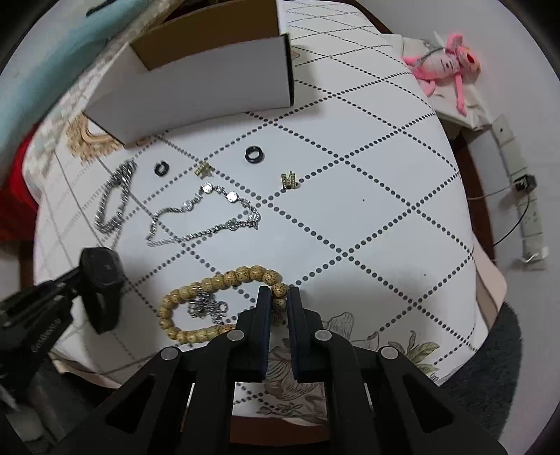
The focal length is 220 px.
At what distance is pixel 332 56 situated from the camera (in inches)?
6.56

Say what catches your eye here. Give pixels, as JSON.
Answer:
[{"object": "tan bead bracelet", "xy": [217, 280]}, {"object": "pink plush toy", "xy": [447, 63]}, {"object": "power strip", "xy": [521, 195]}]

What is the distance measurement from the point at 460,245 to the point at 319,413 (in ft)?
0.536

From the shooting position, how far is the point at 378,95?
0.500 ft

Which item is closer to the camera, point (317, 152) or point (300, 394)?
point (300, 394)

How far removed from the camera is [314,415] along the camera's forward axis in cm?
11.2

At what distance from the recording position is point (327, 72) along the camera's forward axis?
16.3 cm

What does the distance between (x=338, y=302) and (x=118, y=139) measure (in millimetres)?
263

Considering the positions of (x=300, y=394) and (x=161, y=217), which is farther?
(x=161, y=217)

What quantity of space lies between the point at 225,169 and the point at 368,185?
0.105 metres

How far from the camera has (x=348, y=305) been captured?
0.424 ft

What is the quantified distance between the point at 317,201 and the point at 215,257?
7.9 cm

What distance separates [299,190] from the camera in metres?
0.145

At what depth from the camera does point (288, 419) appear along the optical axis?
0.113 metres

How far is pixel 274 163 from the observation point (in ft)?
0.493

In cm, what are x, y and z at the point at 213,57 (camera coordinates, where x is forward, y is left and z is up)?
(10.3, 4.4, 12.2)

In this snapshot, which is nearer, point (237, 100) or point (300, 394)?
point (300, 394)

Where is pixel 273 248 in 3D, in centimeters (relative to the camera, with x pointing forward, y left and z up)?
(14.0, 0.3, -0.7)
